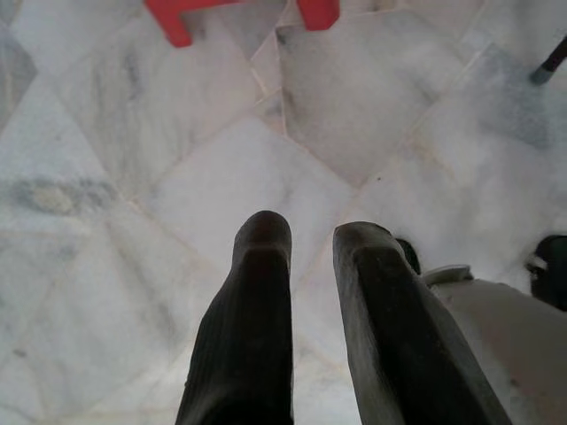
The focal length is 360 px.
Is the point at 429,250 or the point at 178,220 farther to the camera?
the point at 178,220

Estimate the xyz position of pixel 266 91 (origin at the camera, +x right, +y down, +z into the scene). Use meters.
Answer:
(-0.035, -0.223, 0.664)

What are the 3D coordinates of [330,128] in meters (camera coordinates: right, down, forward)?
(0.081, -0.149, 0.642)

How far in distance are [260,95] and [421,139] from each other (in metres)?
0.297

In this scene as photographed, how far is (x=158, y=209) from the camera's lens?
711 mm

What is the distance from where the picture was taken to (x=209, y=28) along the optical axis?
2.253ft

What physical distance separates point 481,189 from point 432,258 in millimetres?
138

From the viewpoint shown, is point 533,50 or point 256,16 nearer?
point 533,50

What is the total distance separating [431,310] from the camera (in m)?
0.061

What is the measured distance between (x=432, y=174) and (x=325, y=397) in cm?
43.3

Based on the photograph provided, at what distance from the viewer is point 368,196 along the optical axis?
62.9 cm

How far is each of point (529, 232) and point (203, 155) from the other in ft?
1.908

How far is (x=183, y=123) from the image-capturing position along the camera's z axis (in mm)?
697

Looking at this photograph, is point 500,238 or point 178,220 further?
point 178,220

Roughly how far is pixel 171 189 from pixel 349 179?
0.342 metres

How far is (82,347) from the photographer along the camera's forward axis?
756mm

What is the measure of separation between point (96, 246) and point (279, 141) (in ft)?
1.435

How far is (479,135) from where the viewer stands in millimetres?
596

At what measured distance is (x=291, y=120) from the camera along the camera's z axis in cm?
65.5

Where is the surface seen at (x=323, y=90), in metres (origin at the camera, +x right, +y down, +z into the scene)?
(0.069, -0.218, 0.645)

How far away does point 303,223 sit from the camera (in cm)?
65.2
